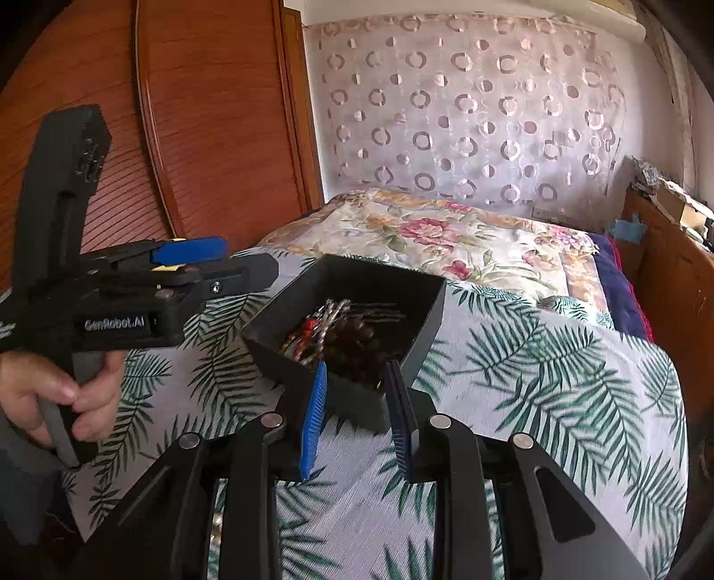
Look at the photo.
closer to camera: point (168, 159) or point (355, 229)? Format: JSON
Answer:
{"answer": "point (168, 159)"}
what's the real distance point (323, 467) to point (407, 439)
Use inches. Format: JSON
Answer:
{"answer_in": 4.8}
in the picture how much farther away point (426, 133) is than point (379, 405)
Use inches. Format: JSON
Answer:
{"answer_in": 58.6}
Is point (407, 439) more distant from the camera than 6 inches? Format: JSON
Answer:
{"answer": false}
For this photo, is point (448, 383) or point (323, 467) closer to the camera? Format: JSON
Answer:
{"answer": "point (323, 467)"}
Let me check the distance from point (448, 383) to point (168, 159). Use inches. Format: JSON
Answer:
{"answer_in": 37.9}
